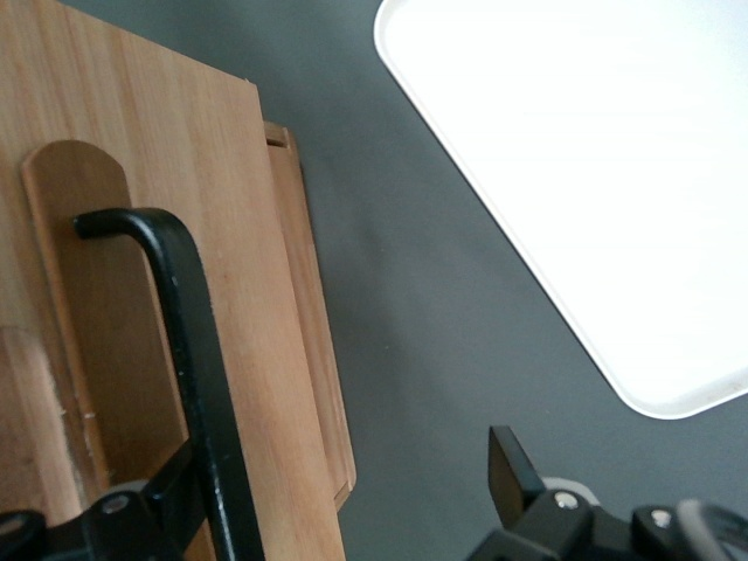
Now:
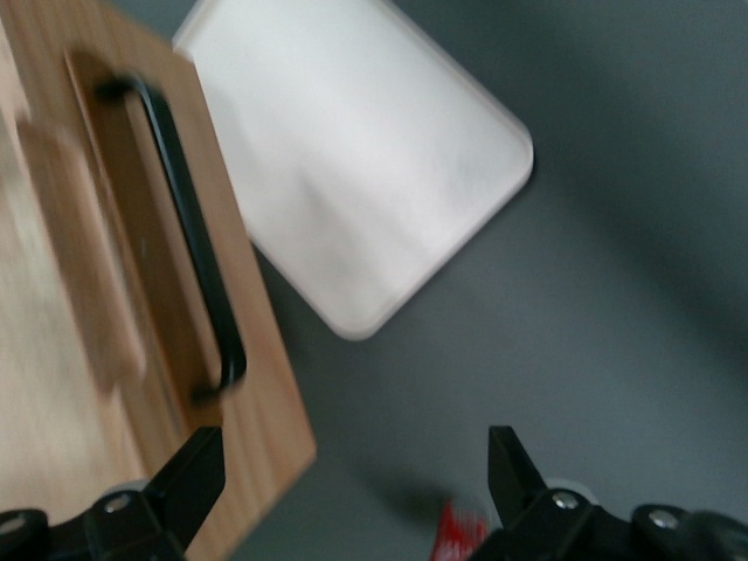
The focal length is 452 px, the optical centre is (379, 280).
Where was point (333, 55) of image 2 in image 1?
out of view
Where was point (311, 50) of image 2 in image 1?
out of view
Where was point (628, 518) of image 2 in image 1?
on the gripper
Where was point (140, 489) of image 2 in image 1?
on the gripper
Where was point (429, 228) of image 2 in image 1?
out of view
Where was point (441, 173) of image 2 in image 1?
out of view
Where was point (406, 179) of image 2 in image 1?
out of view
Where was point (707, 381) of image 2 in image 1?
out of view
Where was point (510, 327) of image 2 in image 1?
out of view
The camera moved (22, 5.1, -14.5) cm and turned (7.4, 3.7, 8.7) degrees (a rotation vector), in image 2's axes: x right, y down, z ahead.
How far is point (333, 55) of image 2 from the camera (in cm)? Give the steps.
Same point in image 1: out of view, so can't triangulate
Depth ≈ 45.6 cm
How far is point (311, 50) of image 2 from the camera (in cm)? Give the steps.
Same point in image 1: out of view, so can't triangulate
Depth ≈ 46.3 cm
